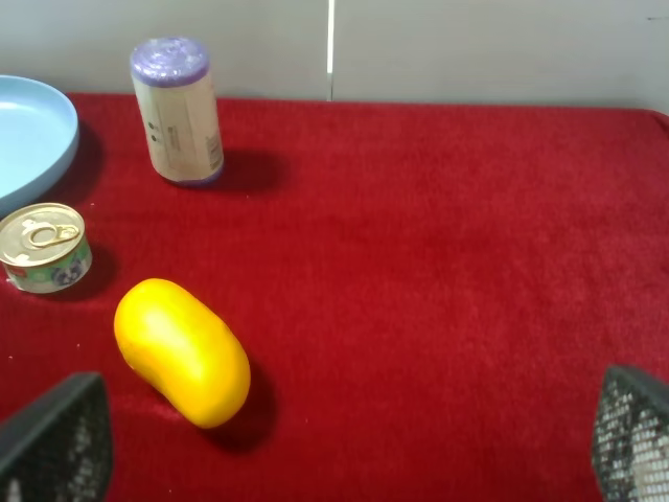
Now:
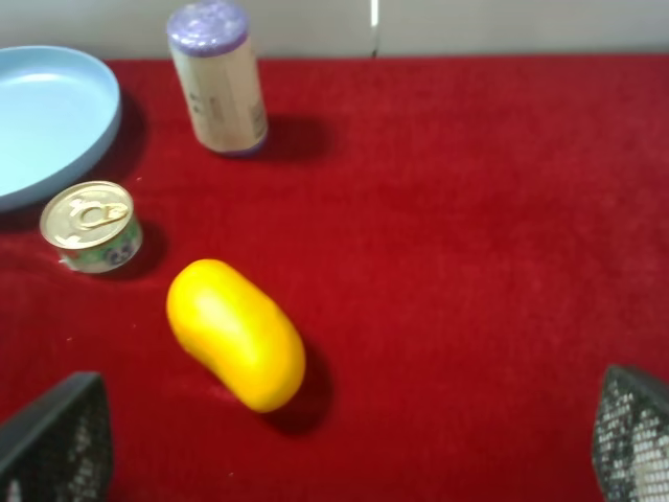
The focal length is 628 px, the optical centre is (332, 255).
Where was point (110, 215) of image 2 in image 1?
[61, 236]
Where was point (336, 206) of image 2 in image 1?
[286, 235]
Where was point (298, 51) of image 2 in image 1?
[256, 93]
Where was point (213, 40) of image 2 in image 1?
[175, 71]
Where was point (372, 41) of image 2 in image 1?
[327, 86]
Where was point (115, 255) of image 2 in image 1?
[63, 275]
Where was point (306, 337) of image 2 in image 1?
[252, 358]
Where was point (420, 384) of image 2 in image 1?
[362, 403]
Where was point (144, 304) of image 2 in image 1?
[91, 324]
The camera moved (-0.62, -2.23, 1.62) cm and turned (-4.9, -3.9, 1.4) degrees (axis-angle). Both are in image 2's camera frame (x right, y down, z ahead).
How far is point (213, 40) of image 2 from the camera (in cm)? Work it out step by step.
Same point in image 1: (175, 71)
Lens distortion: small
Without the rotation = (175, 71) rotated by (4.9, 3.9, -1.4) degrees = (211, 18)
Parallax in y = 18 − 40 = -22 px
Pixels from centre = 18 − 255 = -237 px
Depth = (focal length × move down − pixels from centre × move ahead) ÷ parallax = (628 × (-2.23) − (-237) × 1.62) ÷ (-22) = (-1400.44 − (-383.94)) ÷ (-22) = -1016.5 ÷ (-22) = 46.2 cm
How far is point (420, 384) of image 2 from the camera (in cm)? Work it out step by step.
Same point in image 1: (362, 403)
Lens distortion: small
Without the rotation = (362, 403) rotated by (4.9, 3.9, -1.4) degrees = (407, 347)
Parallax in y = 347 − 384 = -37 px
Pixels from centre = 347 − 255 = 92 px
Depth = (focal length × move down − pixels from centre × move ahead) ÷ parallax = (628 × (-2.23) − 92 × 1.62) ÷ (-37) = (-1400.44 − 149.04) ÷ (-37) = -1549.48 ÷ (-37) = 41.9 cm
